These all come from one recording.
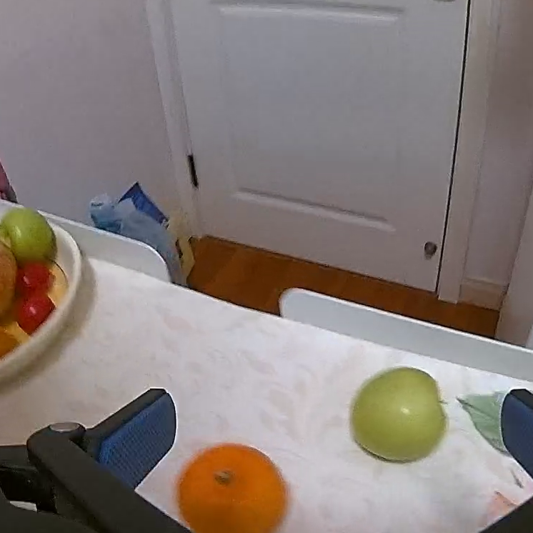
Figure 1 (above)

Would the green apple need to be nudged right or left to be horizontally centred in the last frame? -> left
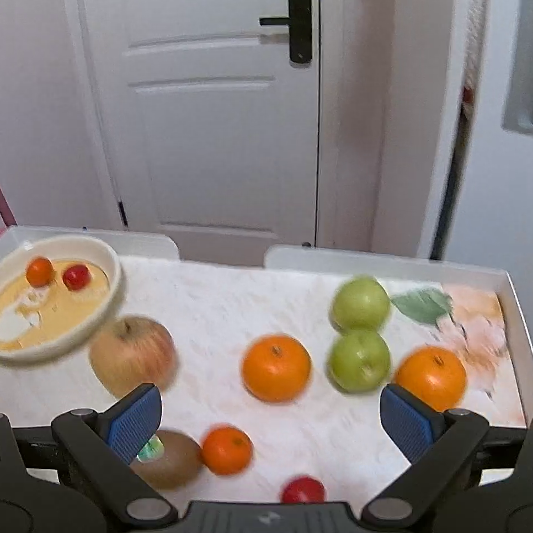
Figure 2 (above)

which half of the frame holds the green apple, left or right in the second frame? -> right
